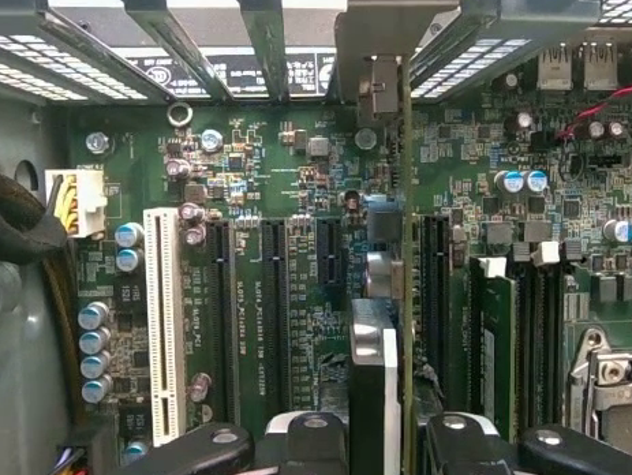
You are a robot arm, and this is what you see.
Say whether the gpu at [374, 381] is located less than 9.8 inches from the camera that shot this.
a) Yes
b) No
a) Yes
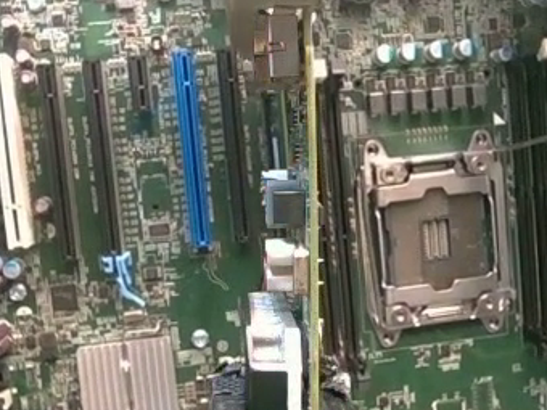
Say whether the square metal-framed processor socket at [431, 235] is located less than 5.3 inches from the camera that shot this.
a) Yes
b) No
b) No
